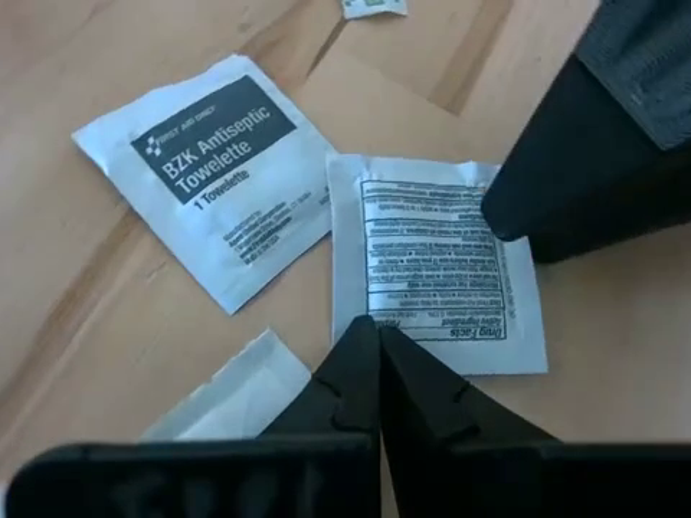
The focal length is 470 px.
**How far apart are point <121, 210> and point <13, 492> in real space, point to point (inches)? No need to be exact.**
3 inches

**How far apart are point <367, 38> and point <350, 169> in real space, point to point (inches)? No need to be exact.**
2 inches

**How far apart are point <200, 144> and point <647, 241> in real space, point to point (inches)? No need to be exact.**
5 inches

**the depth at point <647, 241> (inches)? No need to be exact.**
5 inches

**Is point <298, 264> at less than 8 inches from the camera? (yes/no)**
yes

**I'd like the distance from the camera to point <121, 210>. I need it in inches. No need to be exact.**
4 inches

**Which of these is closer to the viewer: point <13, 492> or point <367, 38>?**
point <13, 492>

